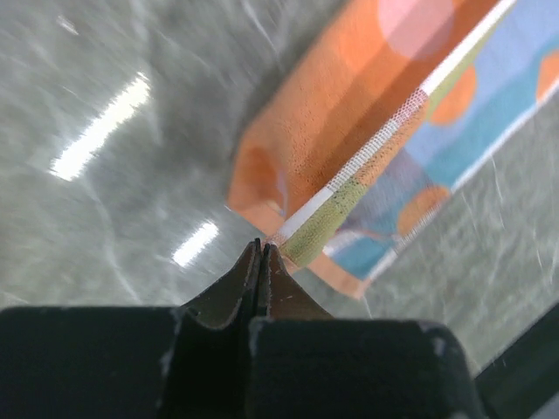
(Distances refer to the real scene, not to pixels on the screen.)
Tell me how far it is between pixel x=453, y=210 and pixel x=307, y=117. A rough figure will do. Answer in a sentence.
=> The real-world distance between pixel x=453, y=210 and pixel x=307, y=117 is approximately 14 cm.
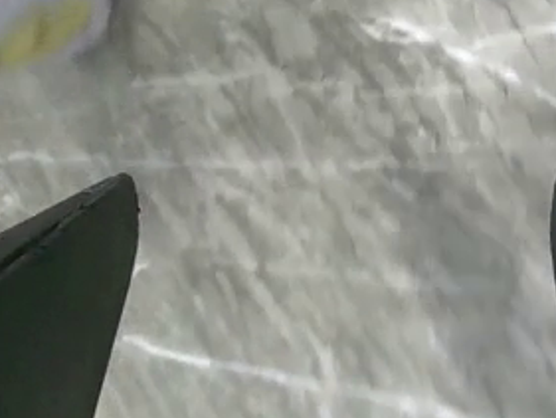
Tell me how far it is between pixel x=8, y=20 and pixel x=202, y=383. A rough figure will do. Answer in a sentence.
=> The real-world distance between pixel x=8, y=20 and pixel x=202, y=383 is approximately 15 cm.
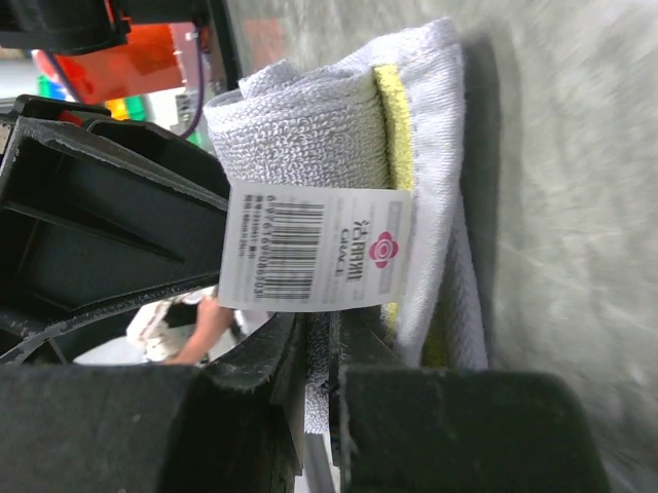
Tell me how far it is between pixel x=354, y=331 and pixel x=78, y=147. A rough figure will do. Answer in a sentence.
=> The real-world distance between pixel x=354, y=331 and pixel x=78, y=147 is approximately 9 cm.
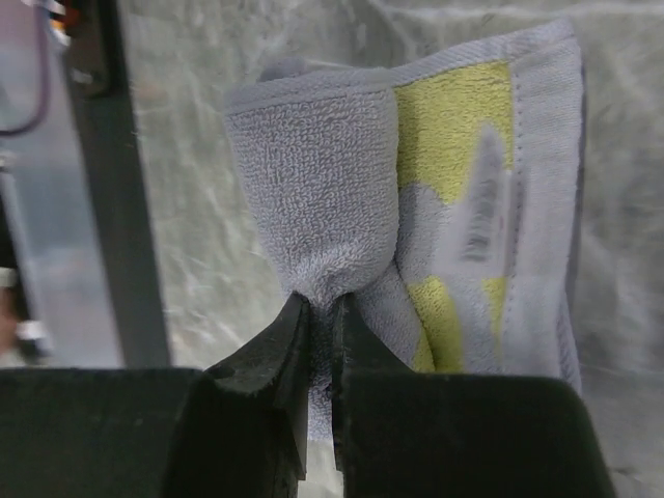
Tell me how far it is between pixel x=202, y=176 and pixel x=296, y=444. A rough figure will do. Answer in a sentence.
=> The real-world distance between pixel x=202, y=176 and pixel x=296, y=444 is approximately 21 cm.
